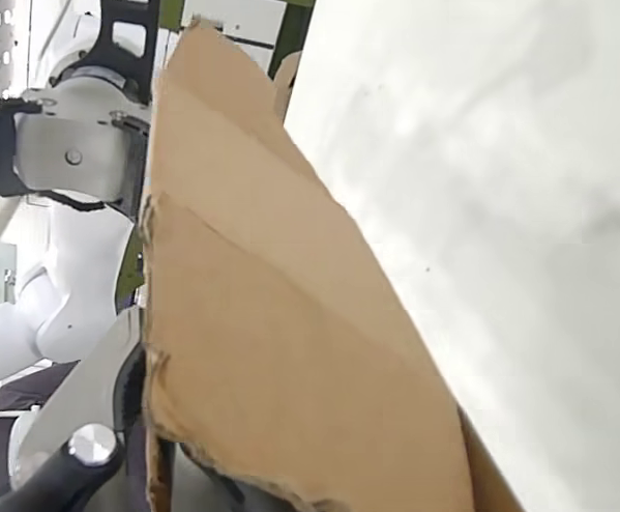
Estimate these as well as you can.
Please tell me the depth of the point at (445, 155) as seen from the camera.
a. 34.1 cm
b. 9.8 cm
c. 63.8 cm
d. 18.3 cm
a
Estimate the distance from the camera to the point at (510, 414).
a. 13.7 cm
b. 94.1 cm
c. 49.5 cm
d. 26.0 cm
d
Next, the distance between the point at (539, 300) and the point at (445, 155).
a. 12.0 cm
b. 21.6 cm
a
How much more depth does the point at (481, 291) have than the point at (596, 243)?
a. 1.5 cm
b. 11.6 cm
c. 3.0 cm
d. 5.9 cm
d
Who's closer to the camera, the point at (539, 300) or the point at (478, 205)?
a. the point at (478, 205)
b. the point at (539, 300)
b
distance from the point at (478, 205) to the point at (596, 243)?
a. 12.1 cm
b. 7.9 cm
b
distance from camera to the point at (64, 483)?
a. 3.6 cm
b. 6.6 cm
b
